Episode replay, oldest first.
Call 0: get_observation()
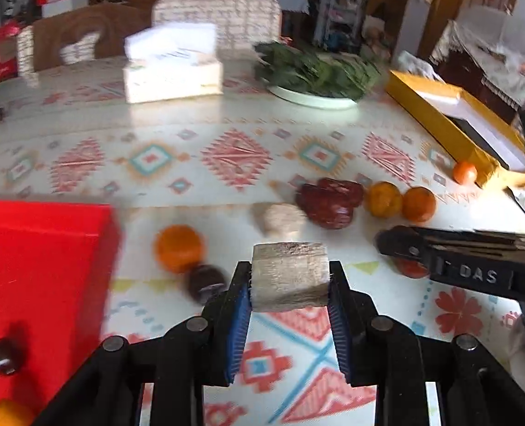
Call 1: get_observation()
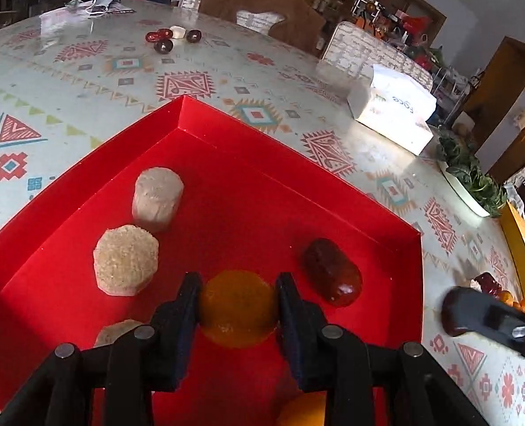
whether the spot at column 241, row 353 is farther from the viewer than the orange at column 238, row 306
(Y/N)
Y.

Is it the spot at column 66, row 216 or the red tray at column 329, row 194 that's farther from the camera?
The red tray at column 329, row 194.

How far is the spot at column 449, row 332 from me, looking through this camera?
19 cm.

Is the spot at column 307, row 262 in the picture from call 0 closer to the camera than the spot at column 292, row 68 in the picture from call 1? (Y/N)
Y.

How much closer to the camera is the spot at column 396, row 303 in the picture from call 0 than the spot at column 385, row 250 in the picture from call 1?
4 cm.

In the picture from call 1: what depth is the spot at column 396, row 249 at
22 cm.

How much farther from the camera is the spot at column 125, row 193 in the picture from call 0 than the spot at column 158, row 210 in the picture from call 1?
10 cm.

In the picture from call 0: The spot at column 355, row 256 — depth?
22 cm.

